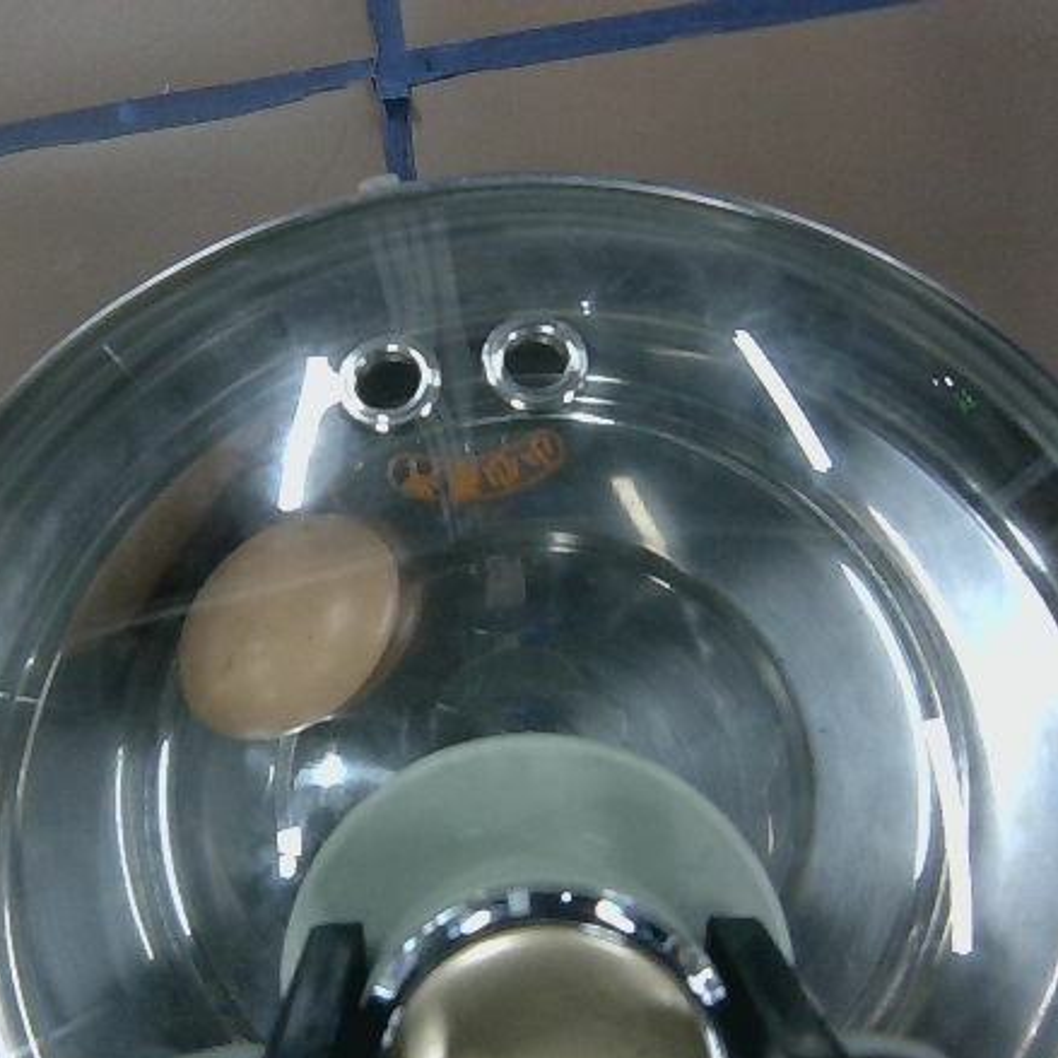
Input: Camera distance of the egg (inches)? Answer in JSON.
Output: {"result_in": 10.1}
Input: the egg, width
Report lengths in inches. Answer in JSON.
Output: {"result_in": 2.3}
